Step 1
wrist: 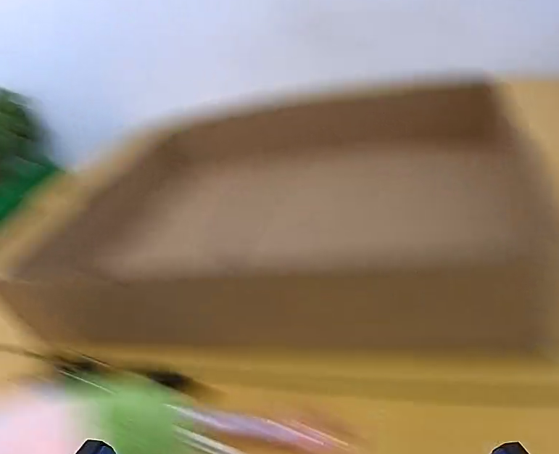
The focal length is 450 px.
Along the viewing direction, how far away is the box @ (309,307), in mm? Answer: The camera sees the box @ (309,307) at a depth of 239 millimeters.
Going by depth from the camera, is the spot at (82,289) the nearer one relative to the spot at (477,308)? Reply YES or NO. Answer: NO
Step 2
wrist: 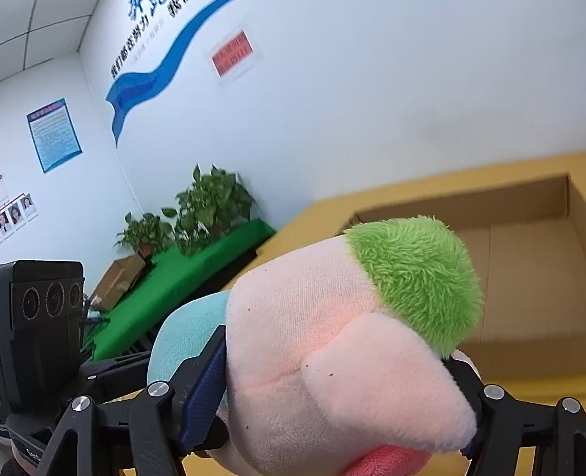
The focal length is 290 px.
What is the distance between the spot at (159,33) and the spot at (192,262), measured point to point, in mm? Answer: The 3D distance between the spot at (159,33) and the spot at (192,262) comes to 1268 millimeters.
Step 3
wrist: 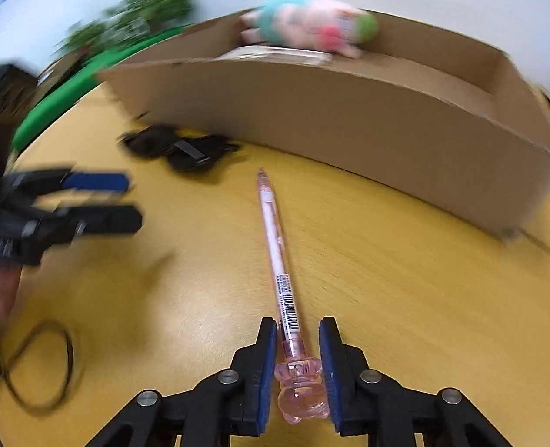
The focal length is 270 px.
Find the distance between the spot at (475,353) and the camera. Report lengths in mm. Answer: The spot at (475,353) has a depth from the camera of 97 millimeters.
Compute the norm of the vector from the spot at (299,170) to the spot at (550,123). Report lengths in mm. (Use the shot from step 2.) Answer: The straight-line distance between the spot at (299,170) and the spot at (550,123) is 967 millimeters.
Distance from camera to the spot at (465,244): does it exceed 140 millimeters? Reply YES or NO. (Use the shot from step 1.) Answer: YES
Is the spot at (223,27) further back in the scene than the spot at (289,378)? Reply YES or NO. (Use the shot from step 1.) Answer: YES
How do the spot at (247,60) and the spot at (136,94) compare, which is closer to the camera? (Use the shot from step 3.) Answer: Of the spot at (247,60) and the spot at (136,94), nearest the camera position is the spot at (247,60).
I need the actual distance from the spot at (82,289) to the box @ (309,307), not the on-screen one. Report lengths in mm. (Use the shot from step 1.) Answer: The real-world distance between the spot at (82,289) and the box @ (309,307) is approximately 164 millimeters.
